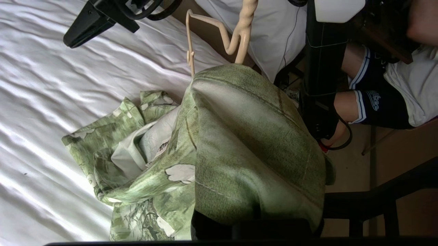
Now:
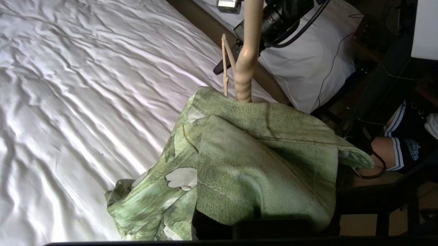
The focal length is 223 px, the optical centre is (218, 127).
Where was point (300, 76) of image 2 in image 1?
[263, 35]
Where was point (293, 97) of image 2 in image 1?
[258, 59]
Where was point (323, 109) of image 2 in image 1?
[290, 67]
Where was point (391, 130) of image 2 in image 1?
[355, 82]
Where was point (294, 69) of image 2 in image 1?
[256, 27]
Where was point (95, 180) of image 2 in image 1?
[19, 210]
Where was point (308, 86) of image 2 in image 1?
[272, 45]
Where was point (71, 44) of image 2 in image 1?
out of view
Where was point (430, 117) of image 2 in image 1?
[388, 66]
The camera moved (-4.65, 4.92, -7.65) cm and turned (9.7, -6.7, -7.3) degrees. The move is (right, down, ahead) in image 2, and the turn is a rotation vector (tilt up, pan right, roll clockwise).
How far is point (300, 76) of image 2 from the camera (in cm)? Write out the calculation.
Same point in image 1: (263, 35)
Lens distortion: small
Corrected for the turn = (263, 35) rotated by (-9.7, 6.7, 7.3) degrees = (297, 82)
Shift in y = 82 - 76 = 6 px, too small to triangulate
Depth by eye ≈ 128.8 cm
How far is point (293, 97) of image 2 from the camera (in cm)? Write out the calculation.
Same point in image 1: (258, 59)
Lens distortion: small
Corrected for the turn = (258, 59) rotated by (-9.7, 6.7, 7.3) degrees = (290, 104)
Shift in y = 104 - 97 = 7 px, too small to triangulate
Depth by eye ≈ 136.7 cm
